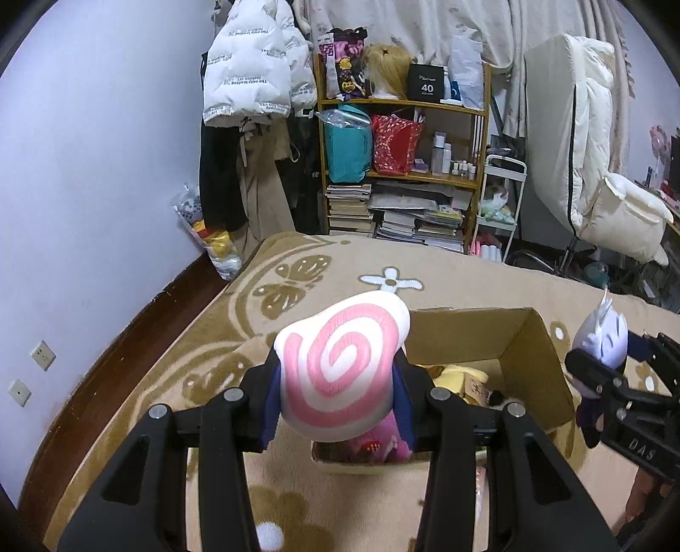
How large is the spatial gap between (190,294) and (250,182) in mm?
629

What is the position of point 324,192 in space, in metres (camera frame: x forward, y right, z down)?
(1.107, -0.050, -0.373)

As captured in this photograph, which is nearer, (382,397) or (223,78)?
(382,397)

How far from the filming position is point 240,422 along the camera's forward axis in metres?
0.07

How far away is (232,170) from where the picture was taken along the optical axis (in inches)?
35.76

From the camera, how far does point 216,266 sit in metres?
1.17

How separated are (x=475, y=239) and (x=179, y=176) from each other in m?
1.42

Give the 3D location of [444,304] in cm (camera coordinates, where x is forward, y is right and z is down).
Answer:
(41.1, 18.0, 4.6)

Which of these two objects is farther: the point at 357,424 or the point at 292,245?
the point at 292,245

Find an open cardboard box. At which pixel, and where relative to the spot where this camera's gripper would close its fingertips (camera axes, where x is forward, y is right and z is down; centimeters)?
(468, 336), offset (14.0, 15.2, 3.3)

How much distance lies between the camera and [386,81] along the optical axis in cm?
82.8

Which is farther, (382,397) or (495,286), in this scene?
(495,286)

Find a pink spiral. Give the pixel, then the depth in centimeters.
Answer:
[340,370], 9.9 centimeters

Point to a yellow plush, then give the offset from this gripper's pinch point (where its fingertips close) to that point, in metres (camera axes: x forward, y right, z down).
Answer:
[463, 378], offset (0.122, 0.142, 0.078)

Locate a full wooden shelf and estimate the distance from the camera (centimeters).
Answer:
(404, 170), 100.6 centimeters

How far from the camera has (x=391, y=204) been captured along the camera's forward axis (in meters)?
1.11

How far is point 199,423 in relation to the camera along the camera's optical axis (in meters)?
0.07

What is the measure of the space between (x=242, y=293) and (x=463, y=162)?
1.07 meters

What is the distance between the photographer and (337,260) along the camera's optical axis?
0.53 meters

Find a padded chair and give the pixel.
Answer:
[595, 170]

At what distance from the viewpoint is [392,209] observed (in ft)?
3.72

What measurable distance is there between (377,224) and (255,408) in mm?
1202
